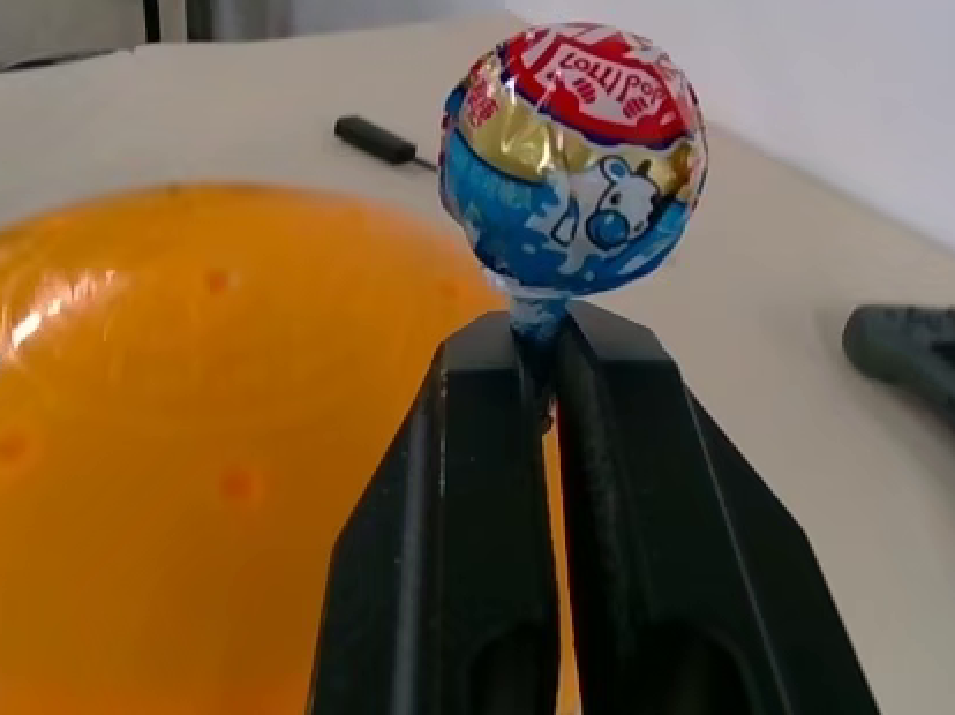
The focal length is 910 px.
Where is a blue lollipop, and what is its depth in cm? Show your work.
Position in the image: (573, 153)
Opposite edges: (484, 53), (650, 271)
Size in pixels = sqrt((650 - 484)^2 + (271 - 53)^2) = 274 px
Physical size ≈ 2.6 cm
Depth = focal length * physical size / size in pixels = 910 * 2.6 / 274 = 8.6 cm
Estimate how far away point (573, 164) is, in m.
0.079
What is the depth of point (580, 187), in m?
0.079
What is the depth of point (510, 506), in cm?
6.5
